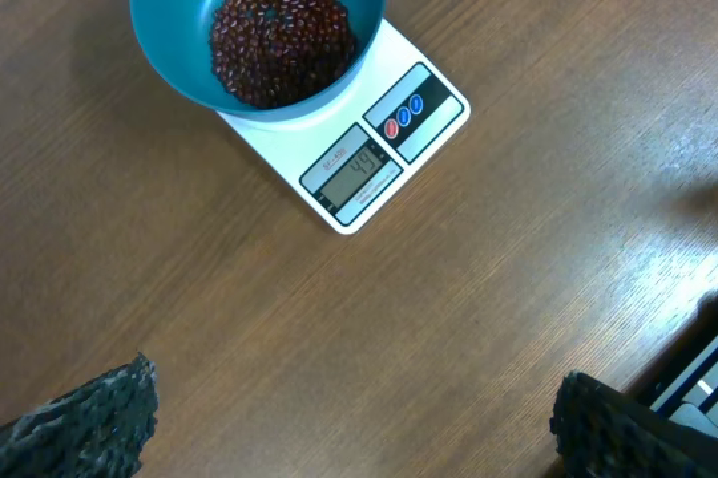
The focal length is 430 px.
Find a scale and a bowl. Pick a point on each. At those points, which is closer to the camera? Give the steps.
Scale: at (349, 152), depth ≈ 35.1 cm
Bowl: at (170, 21), depth ≈ 30.7 cm
Depths: 30.7 < 35.1
Closer to the camera: bowl
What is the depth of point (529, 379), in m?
0.353
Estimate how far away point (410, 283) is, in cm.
36.1
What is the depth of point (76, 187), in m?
0.375
